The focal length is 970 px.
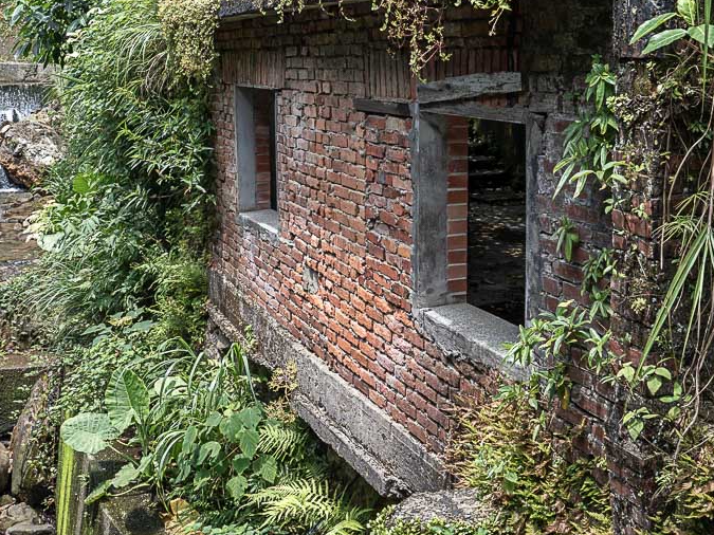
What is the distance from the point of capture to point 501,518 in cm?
387

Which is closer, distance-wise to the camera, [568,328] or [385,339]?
[568,328]

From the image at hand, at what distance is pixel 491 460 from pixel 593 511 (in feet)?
1.62

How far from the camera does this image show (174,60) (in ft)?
23.7

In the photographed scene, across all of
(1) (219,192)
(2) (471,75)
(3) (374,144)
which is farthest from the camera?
(1) (219,192)

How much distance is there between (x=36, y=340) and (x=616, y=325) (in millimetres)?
7358

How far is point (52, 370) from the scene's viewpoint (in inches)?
327

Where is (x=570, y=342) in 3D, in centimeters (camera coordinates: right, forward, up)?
(75, 350, -26)

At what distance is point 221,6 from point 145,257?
285cm

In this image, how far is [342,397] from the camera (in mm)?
5264

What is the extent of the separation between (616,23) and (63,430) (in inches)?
180

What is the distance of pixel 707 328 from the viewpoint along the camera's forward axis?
2911 mm

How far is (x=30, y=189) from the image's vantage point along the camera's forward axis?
17.9 m

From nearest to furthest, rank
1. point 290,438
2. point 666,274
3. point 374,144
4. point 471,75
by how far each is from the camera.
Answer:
point 666,274
point 471,75
point 374,144
point 290,438

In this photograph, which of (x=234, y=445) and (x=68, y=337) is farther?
(x=68, y=337)

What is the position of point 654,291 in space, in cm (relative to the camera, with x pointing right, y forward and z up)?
(88, 299, -7)

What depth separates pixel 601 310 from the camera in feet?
10.8

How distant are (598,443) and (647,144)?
1097 mm

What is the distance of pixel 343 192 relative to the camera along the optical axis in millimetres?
5214

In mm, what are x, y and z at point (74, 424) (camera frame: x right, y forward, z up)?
(-1839, 6236, -1024)

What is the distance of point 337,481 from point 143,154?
3360 millimetres

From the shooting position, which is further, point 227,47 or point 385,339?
point 227,47

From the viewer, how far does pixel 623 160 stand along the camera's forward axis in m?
3.01
